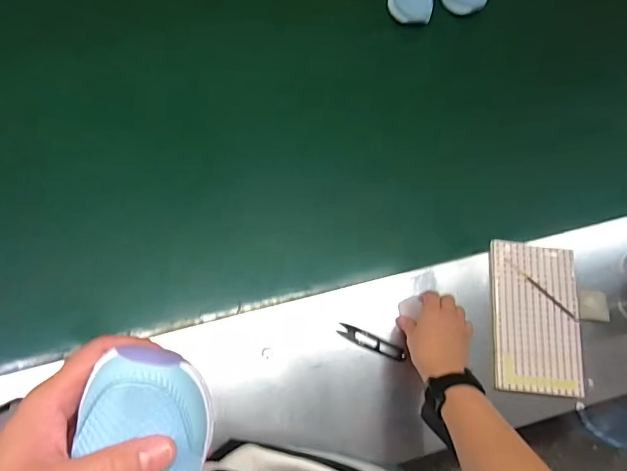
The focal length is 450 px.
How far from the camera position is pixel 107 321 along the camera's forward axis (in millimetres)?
795

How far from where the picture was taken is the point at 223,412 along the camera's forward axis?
58.2 centimetres

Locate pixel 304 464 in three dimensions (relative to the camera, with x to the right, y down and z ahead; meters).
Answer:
(-0.008, 0.176, 0.338)

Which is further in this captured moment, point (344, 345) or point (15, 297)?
point (15, 297)

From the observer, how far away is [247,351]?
60.5cm

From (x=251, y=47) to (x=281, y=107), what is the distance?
125mm

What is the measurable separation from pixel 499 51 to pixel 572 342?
1.658 ft

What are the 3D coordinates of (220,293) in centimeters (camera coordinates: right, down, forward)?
(-19.0, 11.6, 88.2)

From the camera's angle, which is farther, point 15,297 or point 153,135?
point 153,135

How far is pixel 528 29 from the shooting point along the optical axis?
873 mm

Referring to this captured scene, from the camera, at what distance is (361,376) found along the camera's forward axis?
0.626 meters

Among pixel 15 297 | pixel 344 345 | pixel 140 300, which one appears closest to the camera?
pixel 344 345

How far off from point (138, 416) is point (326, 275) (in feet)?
2.312

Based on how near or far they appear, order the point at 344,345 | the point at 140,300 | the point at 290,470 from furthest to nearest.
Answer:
the point at 140,300
the point at 344,345
the point at 290,470

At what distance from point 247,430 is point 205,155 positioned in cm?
52.9

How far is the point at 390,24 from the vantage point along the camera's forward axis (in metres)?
0.853

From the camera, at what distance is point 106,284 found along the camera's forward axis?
2.622ft

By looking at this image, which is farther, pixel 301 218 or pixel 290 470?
pixel 301 218

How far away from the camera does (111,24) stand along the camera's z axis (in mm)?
760

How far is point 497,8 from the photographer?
86.8cm

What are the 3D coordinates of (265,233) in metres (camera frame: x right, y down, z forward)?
(-0.103, -0.003, 0.909)

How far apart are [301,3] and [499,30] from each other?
364 mm

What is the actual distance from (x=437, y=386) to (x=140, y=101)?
0.691 m
